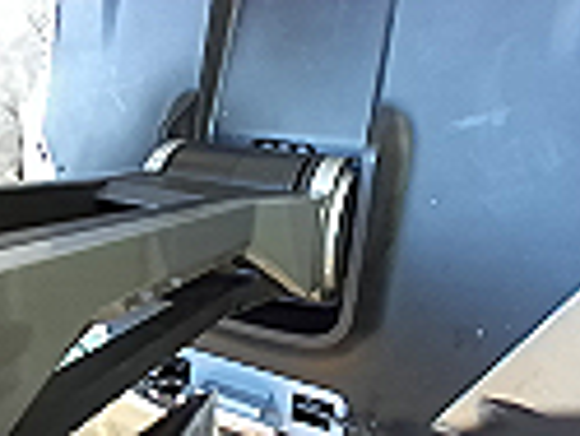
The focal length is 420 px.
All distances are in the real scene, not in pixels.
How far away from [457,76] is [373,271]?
17.8 cm

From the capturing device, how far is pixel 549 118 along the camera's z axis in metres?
0.327

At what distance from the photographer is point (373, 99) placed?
0.385 m

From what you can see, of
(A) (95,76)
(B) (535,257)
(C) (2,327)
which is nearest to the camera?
(C) (2,327)

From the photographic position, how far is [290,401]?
39.4cm

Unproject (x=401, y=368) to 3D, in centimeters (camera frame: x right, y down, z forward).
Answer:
(9.5, 12.9, 35.8)

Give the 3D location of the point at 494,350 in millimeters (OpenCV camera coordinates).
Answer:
(164, 106, 337)

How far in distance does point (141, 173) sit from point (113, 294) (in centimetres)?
19.8

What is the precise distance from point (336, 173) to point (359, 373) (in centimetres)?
18.2

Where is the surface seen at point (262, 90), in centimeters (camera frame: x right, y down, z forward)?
(-3.0, -13.7, 44.7)

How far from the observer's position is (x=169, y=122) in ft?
1.454

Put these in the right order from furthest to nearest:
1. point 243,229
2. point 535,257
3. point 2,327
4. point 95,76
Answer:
point 95,76, point 535,257, point 243,229, point 2,327

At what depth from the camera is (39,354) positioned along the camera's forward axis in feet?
0.362

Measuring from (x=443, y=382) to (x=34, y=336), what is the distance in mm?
326

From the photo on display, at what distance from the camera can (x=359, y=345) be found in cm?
36.6

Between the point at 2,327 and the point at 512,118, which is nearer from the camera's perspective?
the point at 2,327

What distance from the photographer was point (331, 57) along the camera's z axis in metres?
0.420

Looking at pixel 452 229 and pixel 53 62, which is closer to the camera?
pixel 452 229

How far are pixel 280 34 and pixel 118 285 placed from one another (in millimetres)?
388

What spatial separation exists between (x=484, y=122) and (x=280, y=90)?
0.665 feet

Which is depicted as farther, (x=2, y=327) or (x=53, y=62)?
(x=53, y=62)

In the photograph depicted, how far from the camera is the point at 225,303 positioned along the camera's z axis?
0.233 metres

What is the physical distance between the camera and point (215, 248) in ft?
0.637
